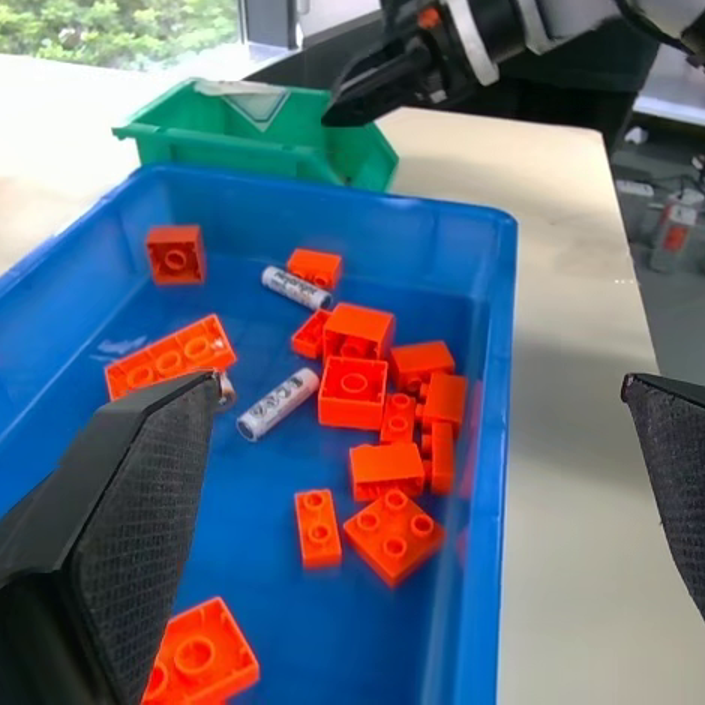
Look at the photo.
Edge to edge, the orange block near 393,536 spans 3cm.
